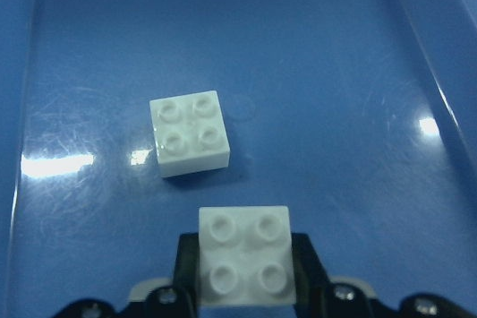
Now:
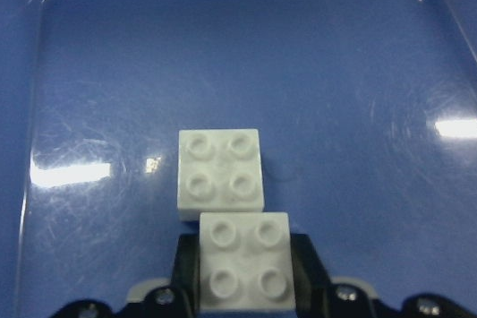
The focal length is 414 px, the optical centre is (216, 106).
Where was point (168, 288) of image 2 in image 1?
on the gripper
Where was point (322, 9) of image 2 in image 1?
out of view
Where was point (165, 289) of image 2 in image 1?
on the gripper
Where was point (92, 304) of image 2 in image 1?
on the gripper
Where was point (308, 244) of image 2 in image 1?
on the gripper
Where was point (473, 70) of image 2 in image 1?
[408, 32]
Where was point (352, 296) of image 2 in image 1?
on the gripper
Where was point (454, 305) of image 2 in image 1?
on the gripper
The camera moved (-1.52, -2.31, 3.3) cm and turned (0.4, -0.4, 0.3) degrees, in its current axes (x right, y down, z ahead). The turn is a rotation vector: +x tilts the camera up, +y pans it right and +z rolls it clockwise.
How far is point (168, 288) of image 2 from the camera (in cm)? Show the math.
Same point in image 1: it moves with the camera, so can't triangulate
Estimated depth ≈ 11.4 cm
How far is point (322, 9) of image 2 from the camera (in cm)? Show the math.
Same point in image 1: out of view, so can't triangulate
Estimated depth ≈ 22.1 cm
